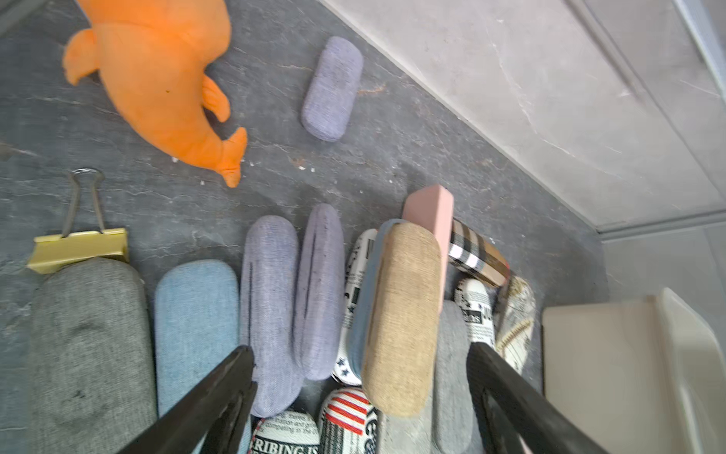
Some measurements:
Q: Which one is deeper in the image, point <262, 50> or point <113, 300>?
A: Point <262, 50>
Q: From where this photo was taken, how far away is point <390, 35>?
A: 0.457m
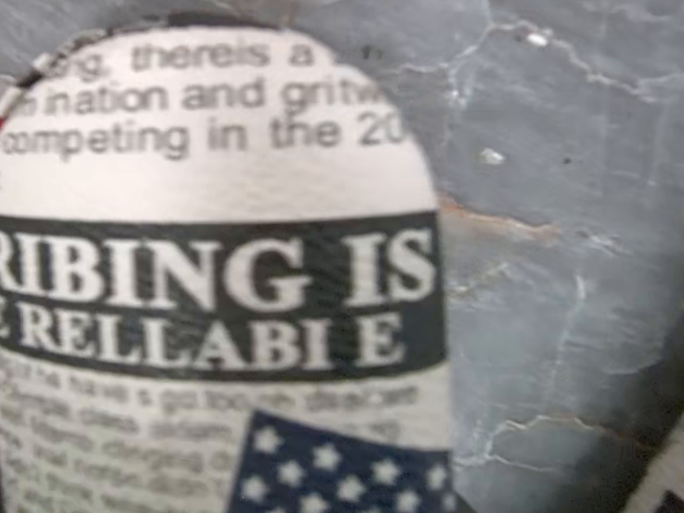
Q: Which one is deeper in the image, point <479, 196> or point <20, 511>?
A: Point <479, 196>
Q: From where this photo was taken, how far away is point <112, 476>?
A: 0.061m
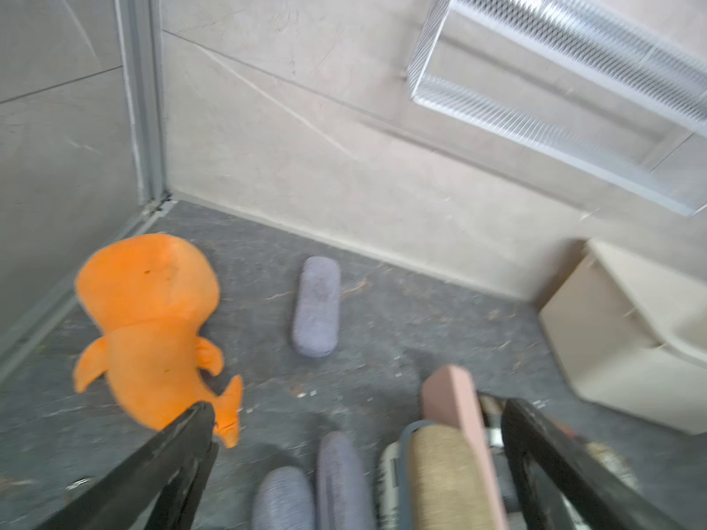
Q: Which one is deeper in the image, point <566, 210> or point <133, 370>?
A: Point <566, 210>
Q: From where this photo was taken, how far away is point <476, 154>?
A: 0.486m
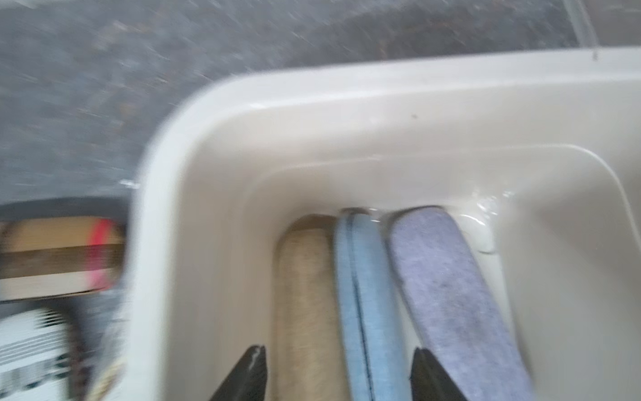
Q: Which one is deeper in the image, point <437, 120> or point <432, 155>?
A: Point <432, 155>
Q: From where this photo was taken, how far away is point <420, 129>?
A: 0.132m
